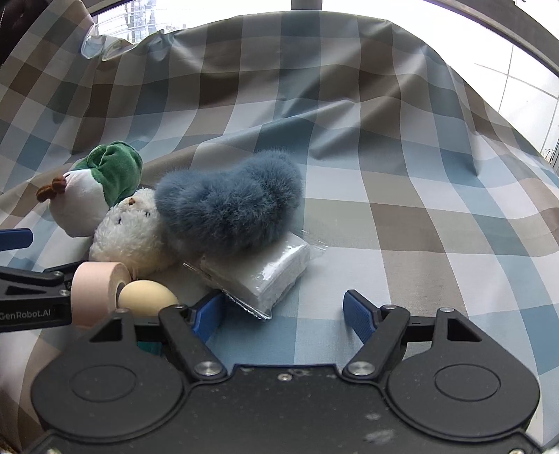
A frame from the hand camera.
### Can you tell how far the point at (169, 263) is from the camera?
0.169 m

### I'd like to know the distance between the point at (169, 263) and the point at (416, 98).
0.378 m

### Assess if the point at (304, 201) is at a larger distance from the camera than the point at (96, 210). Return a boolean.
true

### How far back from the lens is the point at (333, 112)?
0.309 m

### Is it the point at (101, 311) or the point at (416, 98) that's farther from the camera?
the point at (416, 98)

